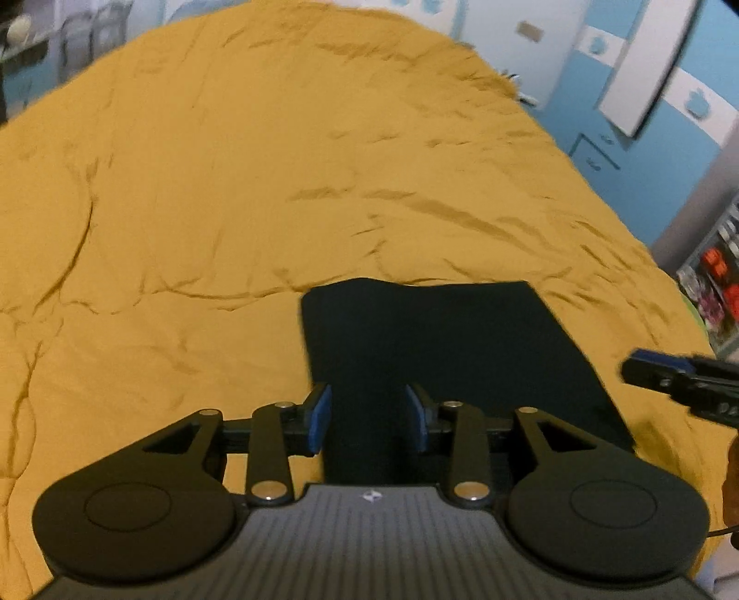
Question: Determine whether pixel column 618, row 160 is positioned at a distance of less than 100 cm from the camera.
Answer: no

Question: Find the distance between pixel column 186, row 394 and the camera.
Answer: 20.6 cm

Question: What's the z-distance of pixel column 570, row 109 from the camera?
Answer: 156.6 cm

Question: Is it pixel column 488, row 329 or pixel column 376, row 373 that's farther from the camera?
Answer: pixel column 488, row 329

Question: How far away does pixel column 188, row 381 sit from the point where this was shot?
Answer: 21.3 cm

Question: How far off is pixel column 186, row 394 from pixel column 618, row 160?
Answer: 195.9 cm

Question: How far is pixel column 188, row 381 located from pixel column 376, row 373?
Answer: 13.1 cm

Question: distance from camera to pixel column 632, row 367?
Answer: 22.4 cm

